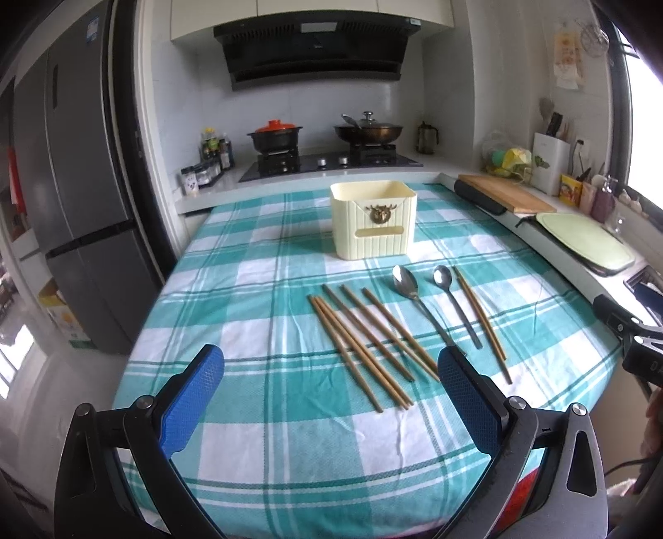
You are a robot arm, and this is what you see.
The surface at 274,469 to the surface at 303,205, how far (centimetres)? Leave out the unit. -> 72
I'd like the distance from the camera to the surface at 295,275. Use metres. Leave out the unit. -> 0.48
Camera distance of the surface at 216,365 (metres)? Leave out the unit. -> 0.10
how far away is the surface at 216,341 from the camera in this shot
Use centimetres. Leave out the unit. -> 36
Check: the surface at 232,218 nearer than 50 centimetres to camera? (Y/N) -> N
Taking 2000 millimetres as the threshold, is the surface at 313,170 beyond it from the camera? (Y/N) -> N
